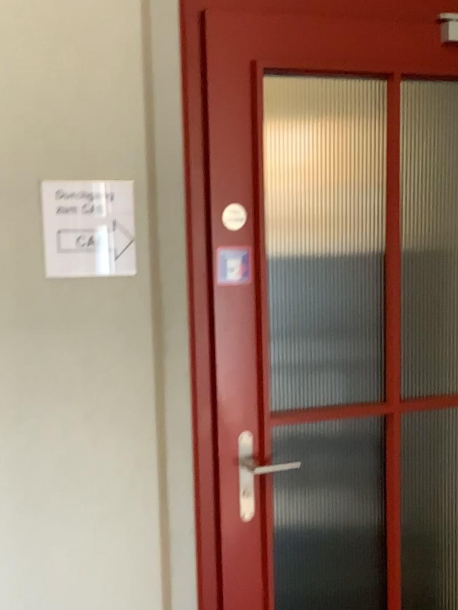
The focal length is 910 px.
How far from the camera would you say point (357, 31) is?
7.89 ft

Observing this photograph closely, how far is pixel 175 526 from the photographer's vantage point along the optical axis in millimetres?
2216

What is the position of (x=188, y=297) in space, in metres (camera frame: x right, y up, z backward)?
(-0.10, 0.02, -2.23)

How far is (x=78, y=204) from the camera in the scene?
2.08m

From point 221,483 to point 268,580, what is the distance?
0.29m

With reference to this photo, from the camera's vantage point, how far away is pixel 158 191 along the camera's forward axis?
2.13 meters

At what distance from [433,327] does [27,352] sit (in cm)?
146

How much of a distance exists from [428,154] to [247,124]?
878 mm

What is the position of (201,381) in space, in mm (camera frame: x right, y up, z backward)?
(-71, -195, -2274)

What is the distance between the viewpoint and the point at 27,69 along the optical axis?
79.6 inches

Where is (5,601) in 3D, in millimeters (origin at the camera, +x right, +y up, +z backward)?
(-519, -691, -2058)

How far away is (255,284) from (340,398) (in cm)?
64

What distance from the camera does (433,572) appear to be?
2.95 metres

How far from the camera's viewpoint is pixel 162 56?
211 centimetres

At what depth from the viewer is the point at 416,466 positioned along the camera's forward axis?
2925mm

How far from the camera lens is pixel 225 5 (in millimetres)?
2266
